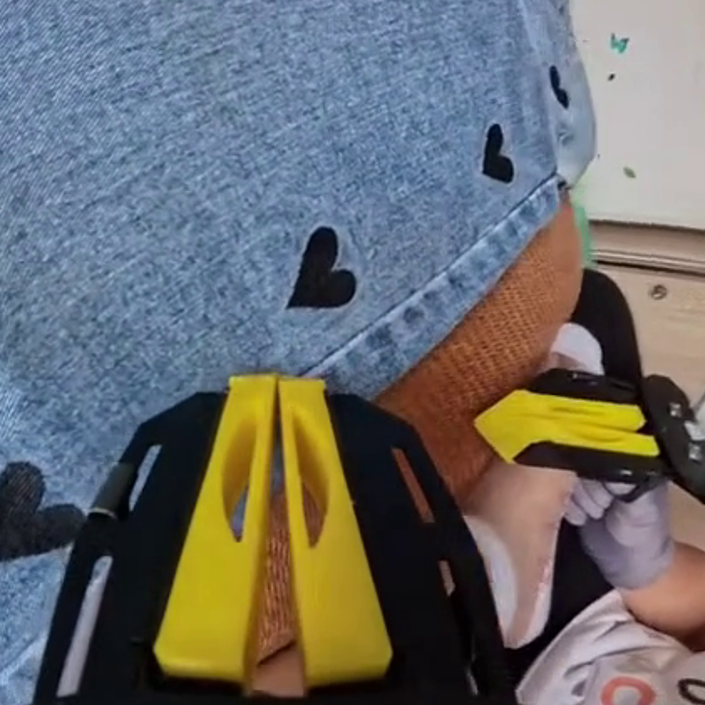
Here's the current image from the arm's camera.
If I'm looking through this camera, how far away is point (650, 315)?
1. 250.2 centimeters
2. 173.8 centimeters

1.

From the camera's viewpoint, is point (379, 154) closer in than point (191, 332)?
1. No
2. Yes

1.

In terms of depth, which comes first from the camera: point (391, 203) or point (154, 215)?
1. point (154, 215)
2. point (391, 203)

1.

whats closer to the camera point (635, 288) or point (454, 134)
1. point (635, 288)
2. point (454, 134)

2.

